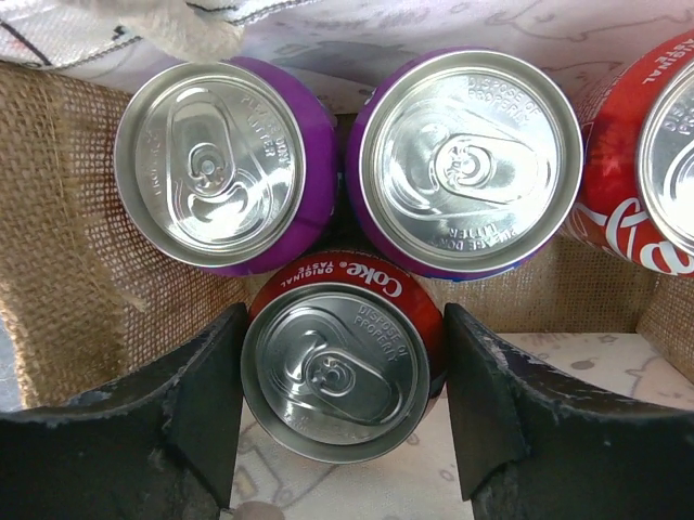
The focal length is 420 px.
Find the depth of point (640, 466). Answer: 49 millimeters
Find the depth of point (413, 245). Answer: 111 millimeters
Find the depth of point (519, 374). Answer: 86 millimeters
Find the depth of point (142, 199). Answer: 115 millimeters
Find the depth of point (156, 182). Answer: 114 millimeters
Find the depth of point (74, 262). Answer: 103 millimeters
